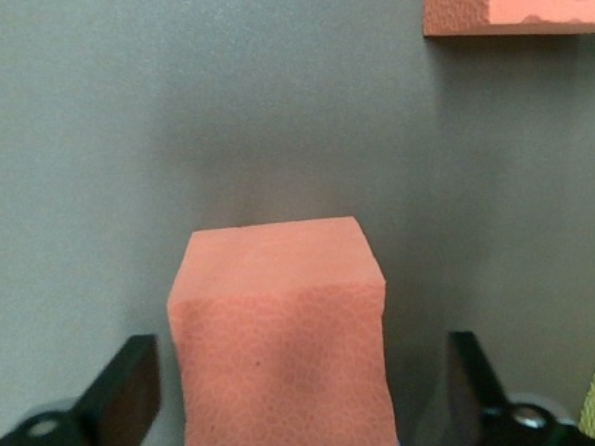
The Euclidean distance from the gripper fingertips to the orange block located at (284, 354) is 23 millimetres.
